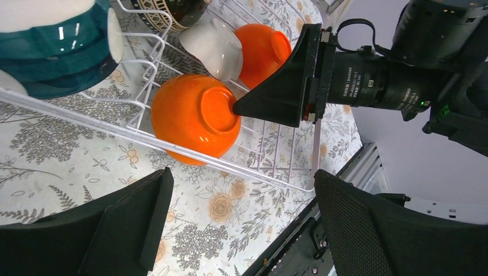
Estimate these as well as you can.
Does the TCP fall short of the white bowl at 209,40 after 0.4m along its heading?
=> No.
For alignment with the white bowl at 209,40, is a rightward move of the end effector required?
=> No.
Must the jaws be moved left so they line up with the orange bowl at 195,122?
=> Yes.
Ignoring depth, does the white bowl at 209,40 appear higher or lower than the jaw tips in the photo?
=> Higher.
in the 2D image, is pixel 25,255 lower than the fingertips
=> Yes.
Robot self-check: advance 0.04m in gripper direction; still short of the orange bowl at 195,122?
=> Yes.
